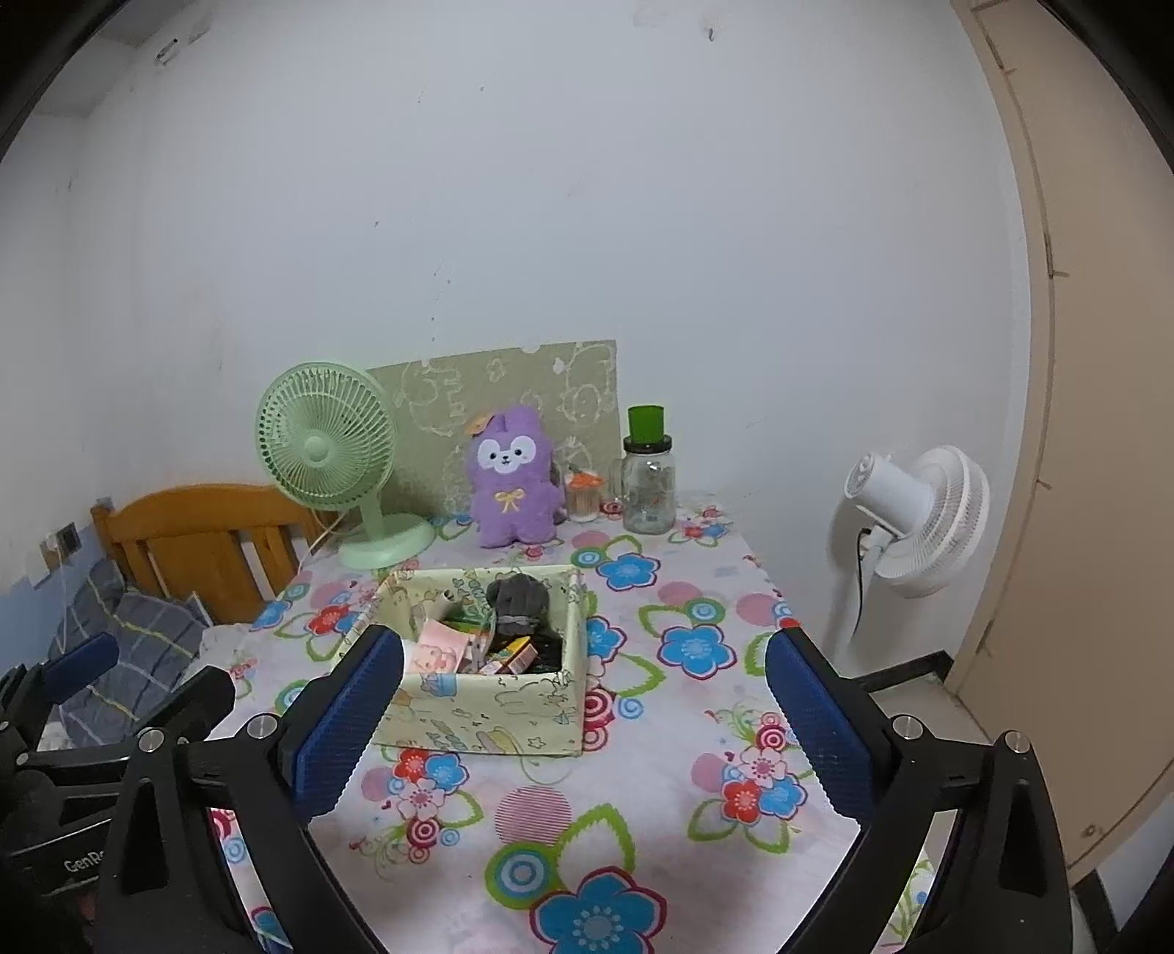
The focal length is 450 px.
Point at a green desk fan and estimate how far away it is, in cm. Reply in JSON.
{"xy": [323, 419], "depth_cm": 51.1}
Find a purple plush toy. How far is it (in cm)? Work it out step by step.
Position in the image: (515, 498)
Edge pixels: (469, 479), (550, 472)
Size in the image = √((550 - 469)² + (479 - 472)²) = 81 px
Actual size ≈ 12.7 cm
Depth = focal length · actual size / size in the image = 450 · 12.7 / 81 = 70.6 cm
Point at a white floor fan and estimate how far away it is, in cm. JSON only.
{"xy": [931, 508], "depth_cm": 60.6}
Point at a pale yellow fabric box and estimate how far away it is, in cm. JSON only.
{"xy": [446, 713], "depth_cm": 30.5}
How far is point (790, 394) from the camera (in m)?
0.740
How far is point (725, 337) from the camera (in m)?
0.702
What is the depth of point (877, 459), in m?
0.637
